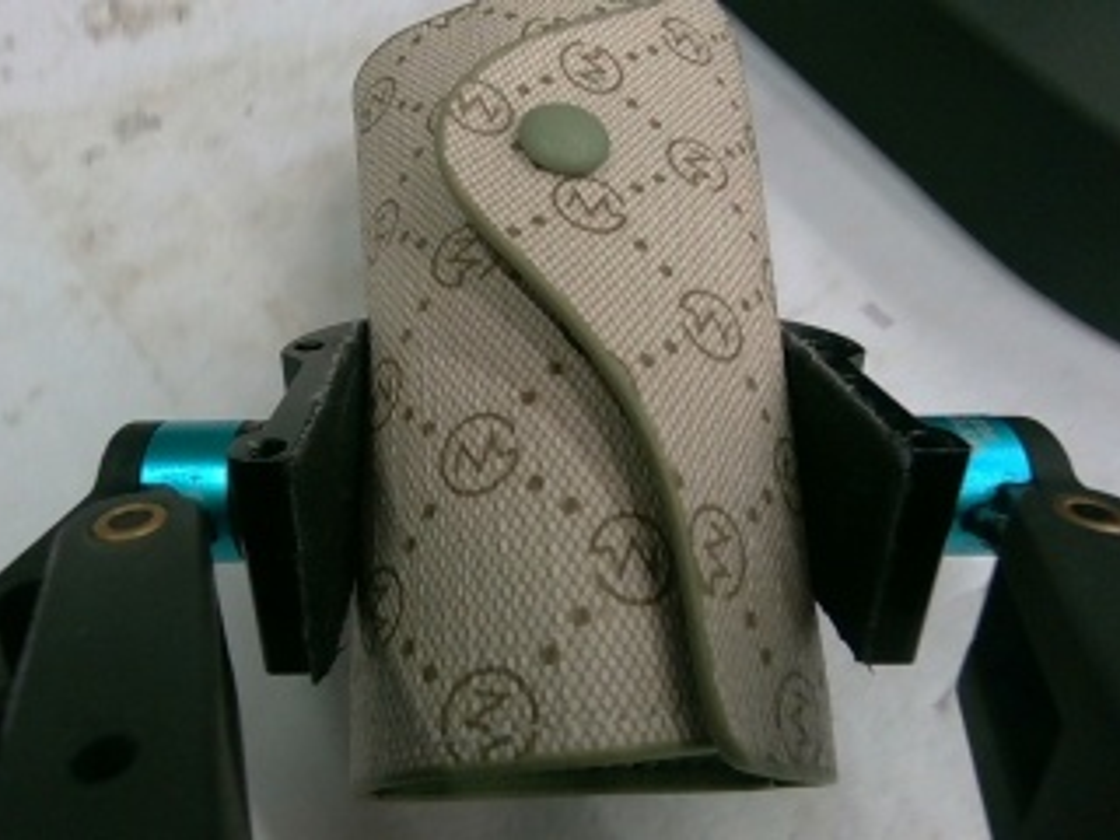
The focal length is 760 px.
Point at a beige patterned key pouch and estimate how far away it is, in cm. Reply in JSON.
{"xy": [589, 656], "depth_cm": 8.0}
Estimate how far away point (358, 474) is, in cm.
9.0
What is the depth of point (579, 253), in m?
0.08
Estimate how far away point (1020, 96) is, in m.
0.12
